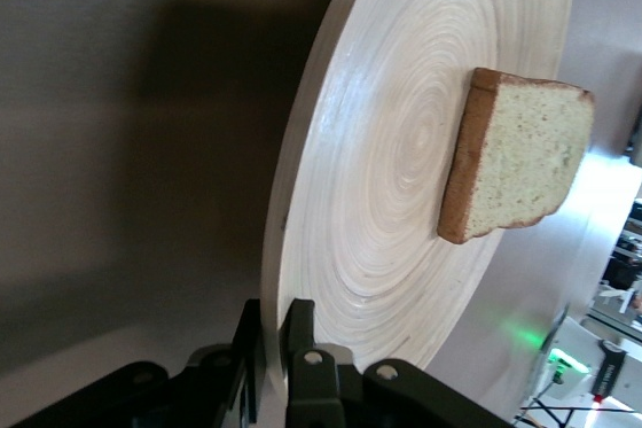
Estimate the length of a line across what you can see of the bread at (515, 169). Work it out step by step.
Actual size ≈ 9.6 cm
Edge pixels: (502, 226), (536, 80)
Apparent size = √((536 − 502)² + (226 − 80)²) = 150 px
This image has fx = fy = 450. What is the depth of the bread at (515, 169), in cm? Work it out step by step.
Distance = focal length × actual size ÷ apparent size = 450 × 9.6 ÷ 150 = 28.8 cm
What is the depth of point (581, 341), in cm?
104.1
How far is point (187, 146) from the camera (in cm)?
16.1
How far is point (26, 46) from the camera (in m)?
0.116
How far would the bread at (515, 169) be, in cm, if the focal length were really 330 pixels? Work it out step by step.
Distance = focal length × actual size ÷ apparent size = 330 × 9.6 ÷ 150 = 21.1 cm
